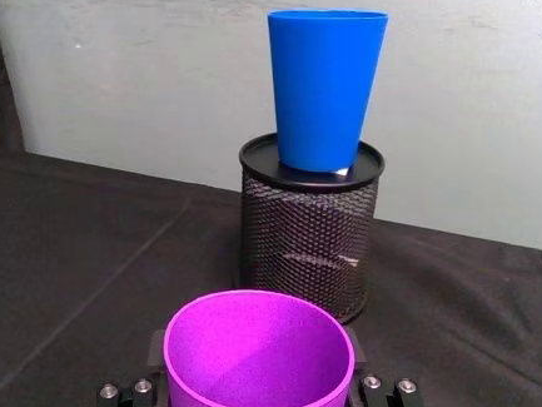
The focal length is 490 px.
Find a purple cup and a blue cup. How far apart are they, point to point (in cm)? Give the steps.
Purple cup: pixel (260, 362), depth ≈ 16.4 cm
Blue cup: pixel (324, 50), depth ≈ 24.0 cm
Difference in the image plane ≈ 13.1 cm
Depth difference = 24.0 − 16.4 = 7.6 cm
Straight-line distance = √(difference in the image plane² + depth difference²) = √(13.1² + 7.6²) = 15.1 cm
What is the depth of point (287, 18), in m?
0.242
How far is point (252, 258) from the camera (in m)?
0.299
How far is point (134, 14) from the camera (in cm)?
76.4
